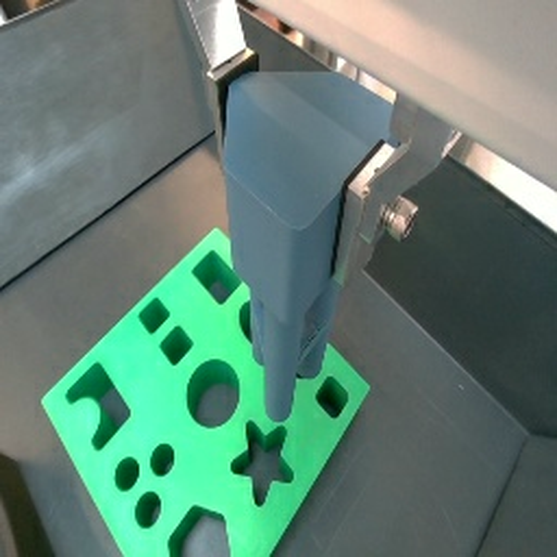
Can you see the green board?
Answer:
Yes
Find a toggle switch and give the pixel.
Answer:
Toggle switch not found
